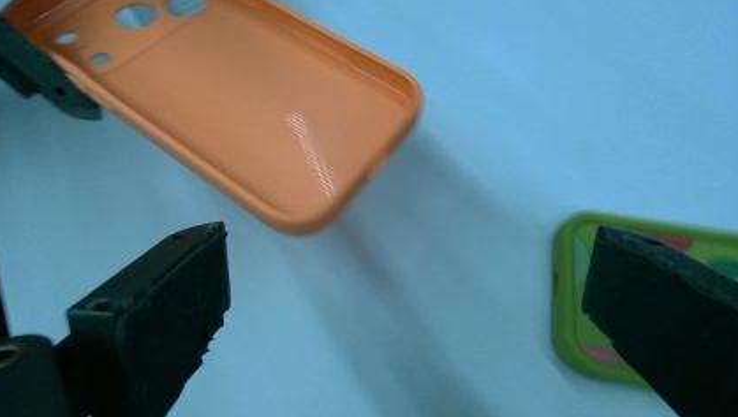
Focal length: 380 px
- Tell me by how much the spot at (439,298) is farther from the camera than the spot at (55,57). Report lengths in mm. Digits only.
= 45
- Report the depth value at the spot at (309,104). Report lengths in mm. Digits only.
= 147
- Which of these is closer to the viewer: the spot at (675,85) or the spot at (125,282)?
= spot at (125,282)
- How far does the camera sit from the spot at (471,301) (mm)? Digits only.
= 183
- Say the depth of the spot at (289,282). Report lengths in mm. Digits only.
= 195
